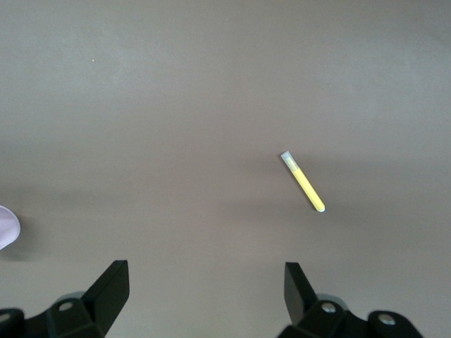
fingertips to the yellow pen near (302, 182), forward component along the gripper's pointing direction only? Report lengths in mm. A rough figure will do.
roughly 324 mm
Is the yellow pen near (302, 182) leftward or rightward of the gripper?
right
